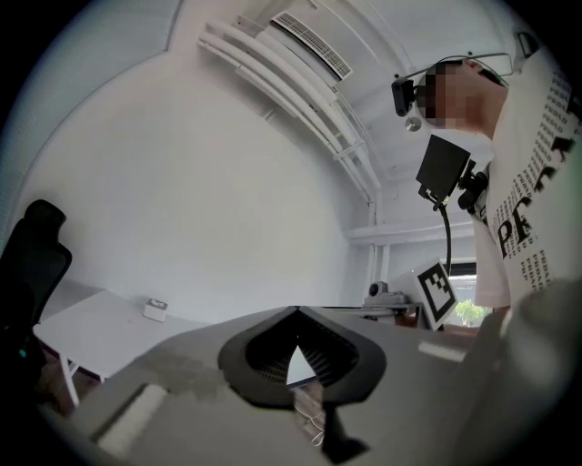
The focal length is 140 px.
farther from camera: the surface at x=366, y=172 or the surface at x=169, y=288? the surface at x=366, y=172
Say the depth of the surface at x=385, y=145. approx. 1.62 metres
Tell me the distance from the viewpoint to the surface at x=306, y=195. approx. 1.43 metres
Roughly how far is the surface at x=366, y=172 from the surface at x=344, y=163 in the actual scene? approx. 0.34 metres
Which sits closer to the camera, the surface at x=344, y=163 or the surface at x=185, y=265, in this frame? the surface at x=185, y=265
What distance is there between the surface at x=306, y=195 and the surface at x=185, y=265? approx. 1.24 metres
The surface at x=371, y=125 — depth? approx. 1.45 metres
